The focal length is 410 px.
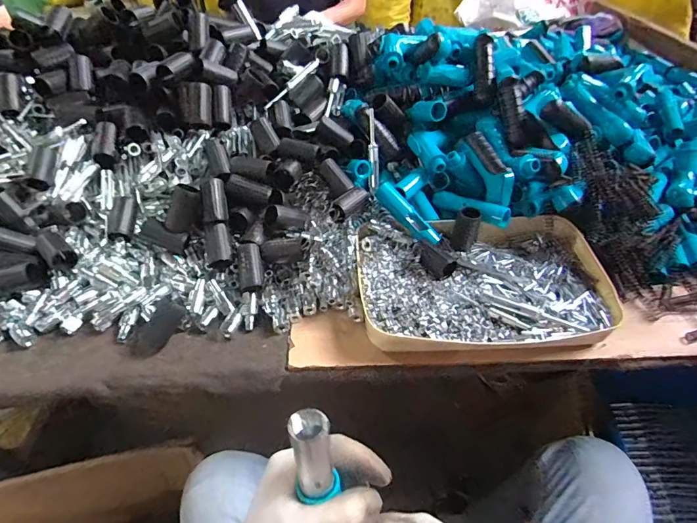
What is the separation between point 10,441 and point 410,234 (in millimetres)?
1058

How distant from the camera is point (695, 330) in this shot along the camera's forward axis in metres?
0.556

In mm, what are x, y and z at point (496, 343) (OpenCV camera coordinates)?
(182, 101, 503)

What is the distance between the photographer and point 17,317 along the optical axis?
0.552m

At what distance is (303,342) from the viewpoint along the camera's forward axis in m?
0.547

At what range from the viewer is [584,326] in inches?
20.33

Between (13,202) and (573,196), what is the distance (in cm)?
82.6

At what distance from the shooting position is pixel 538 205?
25.00 inches

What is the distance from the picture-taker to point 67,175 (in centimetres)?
64.6

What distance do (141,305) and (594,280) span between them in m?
0.633

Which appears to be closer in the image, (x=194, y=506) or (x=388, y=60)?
(x=194, y=506)

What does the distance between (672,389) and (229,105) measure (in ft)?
2.932

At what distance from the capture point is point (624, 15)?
125.8 cm

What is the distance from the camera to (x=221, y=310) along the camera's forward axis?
22.62 inches

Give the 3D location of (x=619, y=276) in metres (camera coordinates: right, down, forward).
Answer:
(0.397, 0.023, 0.601)

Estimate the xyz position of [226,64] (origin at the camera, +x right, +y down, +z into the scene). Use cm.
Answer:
(-20.7, -33.3, 69.4)

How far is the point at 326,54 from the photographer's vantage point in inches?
30.25

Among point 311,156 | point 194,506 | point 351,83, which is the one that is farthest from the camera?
point 351,83

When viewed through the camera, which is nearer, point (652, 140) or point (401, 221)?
point (401, 221)

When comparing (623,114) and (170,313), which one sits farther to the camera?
(623,114)

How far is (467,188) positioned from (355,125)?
0.219 metres

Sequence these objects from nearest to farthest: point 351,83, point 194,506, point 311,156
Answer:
point 194,506 < point 311,156 < point 351,83

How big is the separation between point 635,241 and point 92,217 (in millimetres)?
828
